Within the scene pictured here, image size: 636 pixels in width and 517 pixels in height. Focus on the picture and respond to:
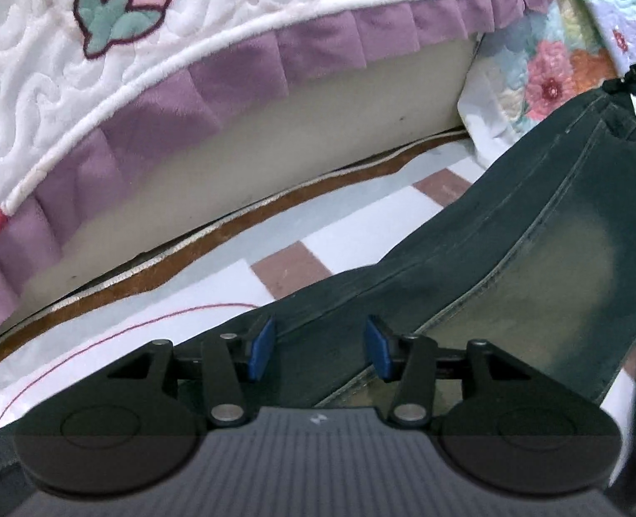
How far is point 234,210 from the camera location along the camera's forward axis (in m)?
0.263

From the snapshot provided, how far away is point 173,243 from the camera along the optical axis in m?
0.239

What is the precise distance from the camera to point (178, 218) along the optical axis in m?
0.229

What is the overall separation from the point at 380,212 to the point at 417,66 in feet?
0.547

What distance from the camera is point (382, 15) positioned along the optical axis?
18.1 cm

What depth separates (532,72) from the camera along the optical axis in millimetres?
312

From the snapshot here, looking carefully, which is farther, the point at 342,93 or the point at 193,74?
the point at 342,93

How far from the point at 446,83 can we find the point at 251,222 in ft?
0.947

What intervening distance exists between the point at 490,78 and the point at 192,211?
0.397 m

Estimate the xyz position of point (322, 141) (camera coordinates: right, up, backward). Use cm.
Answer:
(0.4, 10.5, -27.1)

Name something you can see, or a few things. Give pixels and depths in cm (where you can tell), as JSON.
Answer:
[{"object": "purple frill", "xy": [238, 71], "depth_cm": 16.6}, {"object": "checked sheet", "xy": [355, 217], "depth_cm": 26.8}, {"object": "red thread", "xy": [147, 323]}]

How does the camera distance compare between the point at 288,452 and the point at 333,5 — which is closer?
the point at 288,452

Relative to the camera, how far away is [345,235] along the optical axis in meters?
0.254

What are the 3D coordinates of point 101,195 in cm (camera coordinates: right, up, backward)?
(-13.7, 4.0, -16.3)

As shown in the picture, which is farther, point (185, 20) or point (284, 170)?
point (284, 170)

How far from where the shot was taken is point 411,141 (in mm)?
357

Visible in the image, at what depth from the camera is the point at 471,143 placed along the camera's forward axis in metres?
0.369
